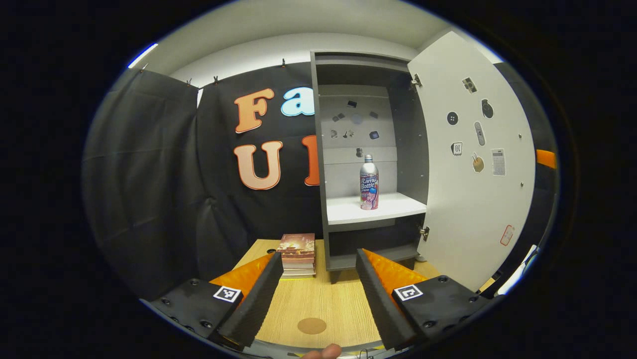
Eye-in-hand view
Relative to the camera, the bottle located at 369,182 sits at a depth of twenty-one inches.
Between the spot at 252,87 and the spot at 424,233, the one closer to the camera is the spot at 424,233.
The offset in depth of the spot at 216,195 relative to the spot at 321,156 is twenty-one inches.
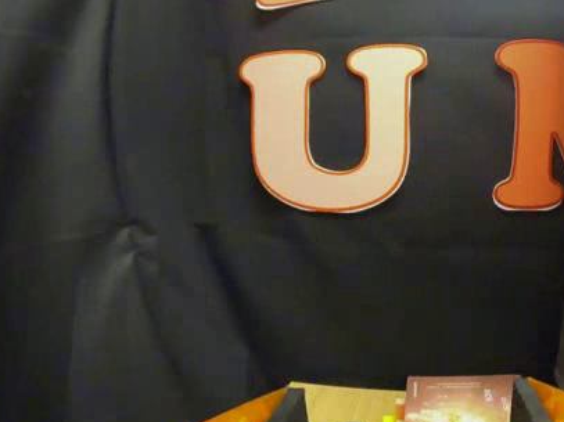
Relative to the camera, the spot at 291,274 sits at a depth of thirty-four inches.
Between the spot at 556,157 and the spot at 136,172, the one closer to the camera is the spot at 556,157.
The offset in depth of the spot at 187,284 relative to the spot at 453,309 is seven inches.
